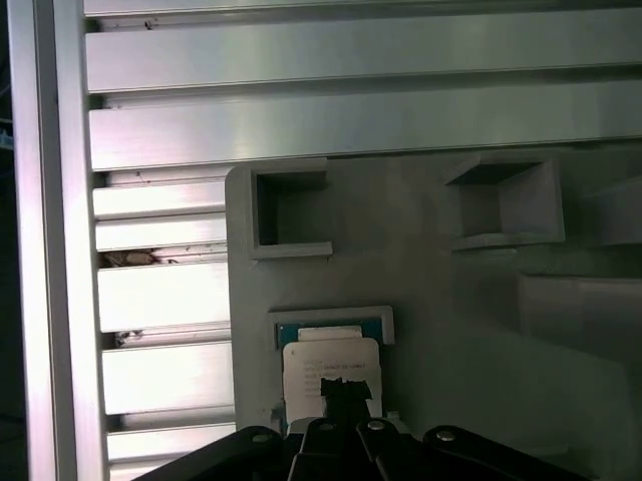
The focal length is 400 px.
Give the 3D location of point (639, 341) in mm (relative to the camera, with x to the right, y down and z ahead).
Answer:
(104, 31, 127)

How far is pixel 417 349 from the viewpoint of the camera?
192 mm

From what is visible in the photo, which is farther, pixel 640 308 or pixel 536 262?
pixel 536 262

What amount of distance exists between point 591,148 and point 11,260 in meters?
1.197

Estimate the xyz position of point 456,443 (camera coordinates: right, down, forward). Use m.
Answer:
(0.037, 0.054, 0.107)

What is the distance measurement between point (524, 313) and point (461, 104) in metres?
0.110

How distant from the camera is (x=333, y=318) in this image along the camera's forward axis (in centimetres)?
17.9

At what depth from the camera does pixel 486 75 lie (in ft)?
0.675

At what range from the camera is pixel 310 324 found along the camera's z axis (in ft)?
0.585

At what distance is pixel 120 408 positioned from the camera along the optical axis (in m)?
0.190

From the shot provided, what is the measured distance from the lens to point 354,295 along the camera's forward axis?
191 mm

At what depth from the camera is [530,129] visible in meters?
0.205

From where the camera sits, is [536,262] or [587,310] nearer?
[587,310]

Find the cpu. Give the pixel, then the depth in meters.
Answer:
(326, 363), 0.175 meters

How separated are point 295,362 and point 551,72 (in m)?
0.198

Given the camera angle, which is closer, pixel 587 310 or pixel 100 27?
pixel 587 310

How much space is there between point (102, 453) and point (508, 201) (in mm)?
229

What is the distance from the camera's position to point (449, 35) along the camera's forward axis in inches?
8.06
